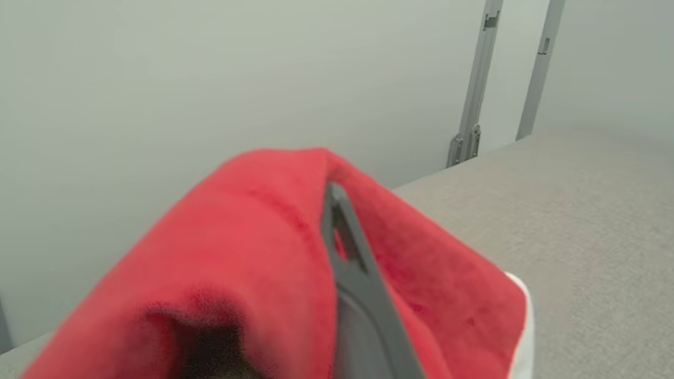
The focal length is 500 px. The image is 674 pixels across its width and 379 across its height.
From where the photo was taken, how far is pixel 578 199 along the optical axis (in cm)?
61.1

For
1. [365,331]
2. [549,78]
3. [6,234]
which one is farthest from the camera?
[549,78]

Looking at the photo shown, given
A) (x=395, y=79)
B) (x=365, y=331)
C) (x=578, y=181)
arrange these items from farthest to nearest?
(x=395, y=79) → (x=578, y=181) → (x=365, y=331)

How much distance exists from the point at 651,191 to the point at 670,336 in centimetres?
28.8

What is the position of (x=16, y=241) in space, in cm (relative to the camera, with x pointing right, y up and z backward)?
(-40.2, -6.6, -59.5)

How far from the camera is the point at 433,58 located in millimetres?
1022

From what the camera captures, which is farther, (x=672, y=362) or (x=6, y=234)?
(x=6, y=234)

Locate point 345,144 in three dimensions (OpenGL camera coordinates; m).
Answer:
(0.012, 0.085, -0.934)

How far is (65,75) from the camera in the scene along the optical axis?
0.55 meters

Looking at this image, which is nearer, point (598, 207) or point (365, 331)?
point (365, 331)

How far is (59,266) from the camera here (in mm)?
651

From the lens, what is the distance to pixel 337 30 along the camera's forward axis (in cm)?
80.7

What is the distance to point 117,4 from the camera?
0.56 metres

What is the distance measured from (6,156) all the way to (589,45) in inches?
39.55

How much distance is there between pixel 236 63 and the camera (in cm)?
70.4

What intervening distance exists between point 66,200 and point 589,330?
1.957 feet

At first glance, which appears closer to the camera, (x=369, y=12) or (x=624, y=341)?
(x=624, y=341)

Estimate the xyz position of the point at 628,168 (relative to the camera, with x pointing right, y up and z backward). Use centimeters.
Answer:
(40.0, 2.9, -70.3)

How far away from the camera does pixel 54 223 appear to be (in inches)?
24.38

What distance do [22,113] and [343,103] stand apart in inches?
20.30

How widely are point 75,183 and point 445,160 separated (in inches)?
33.80

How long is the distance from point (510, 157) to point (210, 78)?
0.44 meters

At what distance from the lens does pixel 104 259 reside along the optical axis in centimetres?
69.4
